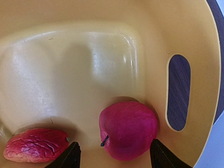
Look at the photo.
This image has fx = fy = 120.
Looking at the image, how far left or right of the fingertips is the yellow tub located at (x=88, y=63), in cm? Roughly is fine. Answer in a sentence.
Taken left-right from the claw, the yellow tub located at (x=88, y=63) is located 4cm left.
Which way must you shift to be aligned with the red apple located at (x=128, y=130): left or right? Answer in a sentence.
Compared with the jaws, the red apple located at (x=128, y=130) is off to the right.
At what distance from the camera does the yellow tub located at (x=88, y=63) appear, in cm? Roughly is fine. Answer in a sentence.
Judging by eye, the yellow tub located at (x=88, y=63) is 15cm from the camera.
If the gripper moves 1cm in the direction it points, is it still short of the red apple located at (x=128, y=130), or not?
yep
Check the wrist cam and decide if the hand goes up or down to aim at the yellow tub located at (x=88, y=63). Answer in a sentence.
In this camera frame, the fingers aim at the yellow tub located at (x=88, y=63) once they move up.
